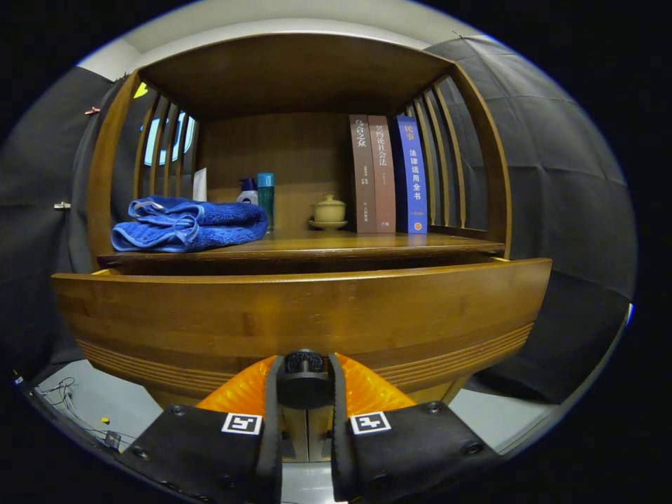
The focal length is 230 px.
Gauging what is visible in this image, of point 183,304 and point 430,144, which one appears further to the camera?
point 430,144

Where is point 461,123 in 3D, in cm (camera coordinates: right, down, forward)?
(57.4, -64.5, 73.5)

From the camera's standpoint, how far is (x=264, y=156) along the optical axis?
1.631 ft

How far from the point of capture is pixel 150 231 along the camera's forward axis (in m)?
0.194

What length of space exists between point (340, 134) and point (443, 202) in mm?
333

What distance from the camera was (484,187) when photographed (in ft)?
2.351

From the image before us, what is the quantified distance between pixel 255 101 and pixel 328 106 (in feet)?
0.593

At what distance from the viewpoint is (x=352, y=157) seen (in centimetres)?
38.9

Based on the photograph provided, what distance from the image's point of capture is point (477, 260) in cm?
25.0

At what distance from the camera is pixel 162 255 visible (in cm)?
18.5

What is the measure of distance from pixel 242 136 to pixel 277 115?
0.374 ft

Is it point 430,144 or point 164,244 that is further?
point 430,144

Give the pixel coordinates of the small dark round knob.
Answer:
(304, 362)

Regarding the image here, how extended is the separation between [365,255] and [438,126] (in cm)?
37.1

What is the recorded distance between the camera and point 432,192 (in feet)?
1.390

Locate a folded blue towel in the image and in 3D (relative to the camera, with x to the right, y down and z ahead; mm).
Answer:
(187, 224), at (-151, -35, 200)

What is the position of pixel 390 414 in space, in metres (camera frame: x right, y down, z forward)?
(0.023, 0.068, 0.062)

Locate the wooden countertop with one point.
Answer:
(303, 245)

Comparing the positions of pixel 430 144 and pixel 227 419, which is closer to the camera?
pixel 227 419

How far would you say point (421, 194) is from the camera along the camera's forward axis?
388 millimetres
